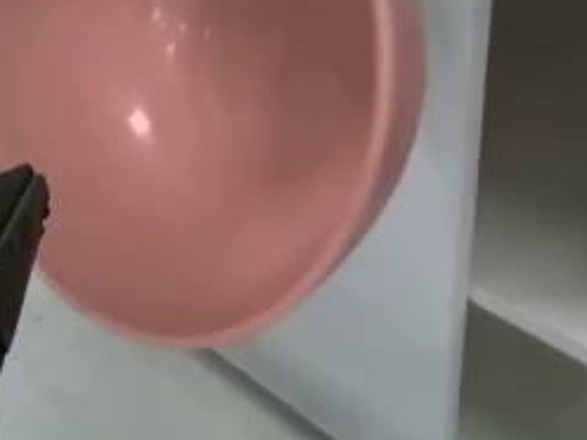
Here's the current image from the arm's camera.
Q1. i need the depth for the spot at pixel (60, 346)
A. 1.01 meters
B. 1.54 meters
C. 0.66 meters
A1. A

Q2. Give me the direct distance from the spot at pixel (228, 374) to the spot at pixel (415, 306).
A. 0.51 meters
B. 0.85 meters
A2. A

Q3. Which is nearer to the camera, would you say: the spot at pixel (228, 374) or the spot at pixel (415, 306)?
A. the spot at pixel (415, 306)
B. the spot at pixel (228, 374)
A3. A

Q4. Check the photo: how much farther is the spot at pixel (540, 13) than the spot at pixel (557, 211)?
A. 0.30 meters
B. 0.14 meters
C. 0.06 meters
D. 0.64 meters
A4. B

